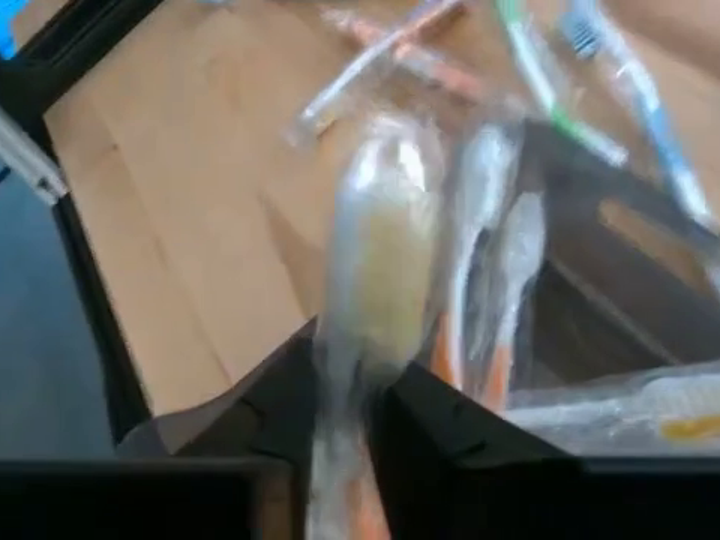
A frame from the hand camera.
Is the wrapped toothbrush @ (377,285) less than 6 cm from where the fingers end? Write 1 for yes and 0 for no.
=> 1
